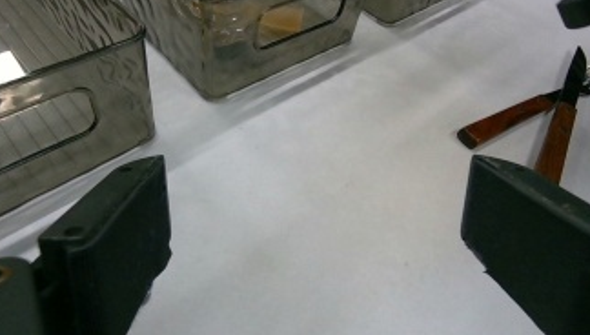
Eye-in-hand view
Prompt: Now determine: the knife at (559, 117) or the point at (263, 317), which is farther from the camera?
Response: The knife at (559, 117).

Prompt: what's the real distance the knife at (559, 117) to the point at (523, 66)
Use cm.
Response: Approximately 7.8 cm.

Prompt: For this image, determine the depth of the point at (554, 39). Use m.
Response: Approximately 0.399 m.

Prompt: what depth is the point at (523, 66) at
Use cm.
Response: Approximately 35.8 cm.

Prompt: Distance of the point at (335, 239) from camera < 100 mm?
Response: Nope.

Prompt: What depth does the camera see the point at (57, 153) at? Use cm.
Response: Approximately 19.3 cm.

